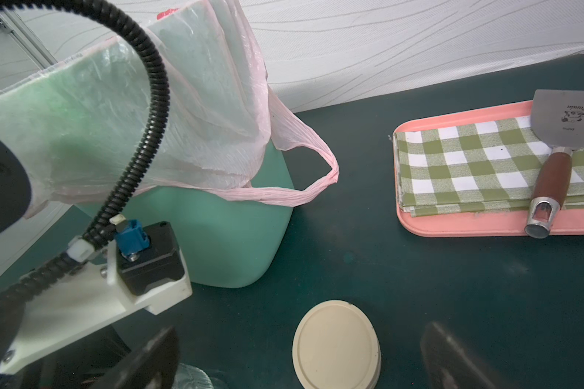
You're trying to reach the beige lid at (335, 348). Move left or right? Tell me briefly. Right, as far as I can tell.
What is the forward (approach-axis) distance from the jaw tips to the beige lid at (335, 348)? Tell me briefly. Estimated 8.4 cm.
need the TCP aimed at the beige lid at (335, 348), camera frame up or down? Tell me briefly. Down in the wrist-cam view.
